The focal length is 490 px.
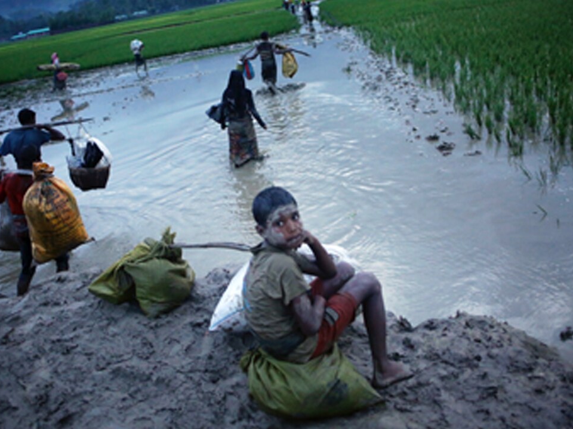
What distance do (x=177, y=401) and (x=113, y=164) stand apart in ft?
19.5

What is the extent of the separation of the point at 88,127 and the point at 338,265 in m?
9.52

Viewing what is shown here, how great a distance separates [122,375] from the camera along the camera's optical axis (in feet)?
8.59

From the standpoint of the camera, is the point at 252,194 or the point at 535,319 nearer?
the point at 535,319

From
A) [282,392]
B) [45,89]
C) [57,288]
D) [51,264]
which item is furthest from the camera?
[45,89]

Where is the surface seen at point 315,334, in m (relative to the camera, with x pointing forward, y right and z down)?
(2.19, 0.13, 0.54)

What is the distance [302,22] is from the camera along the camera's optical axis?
27.0m

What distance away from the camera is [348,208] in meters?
4.98

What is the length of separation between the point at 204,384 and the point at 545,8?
601 inches

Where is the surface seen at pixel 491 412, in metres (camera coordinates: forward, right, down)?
(2.14, 0.88, 0.85)

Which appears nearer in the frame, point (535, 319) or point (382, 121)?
point (535, 319)

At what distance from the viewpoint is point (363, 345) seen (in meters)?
2.74

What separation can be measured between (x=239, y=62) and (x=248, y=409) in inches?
219

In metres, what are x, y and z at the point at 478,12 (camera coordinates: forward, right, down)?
(16.65, 6.40, -6.75)

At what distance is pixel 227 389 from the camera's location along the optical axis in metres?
2.44

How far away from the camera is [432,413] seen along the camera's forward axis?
2.18 metres

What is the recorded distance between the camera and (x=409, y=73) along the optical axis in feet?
35.1

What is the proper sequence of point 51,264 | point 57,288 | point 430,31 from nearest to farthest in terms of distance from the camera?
point 57,288
point 51,264
point 430,31

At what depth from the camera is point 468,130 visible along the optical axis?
6124 mm

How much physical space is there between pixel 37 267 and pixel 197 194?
79.2 inches

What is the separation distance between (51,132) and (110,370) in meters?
2.47

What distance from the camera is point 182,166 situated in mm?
7060

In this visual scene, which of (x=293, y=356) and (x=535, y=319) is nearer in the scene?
(x=293, y=356)
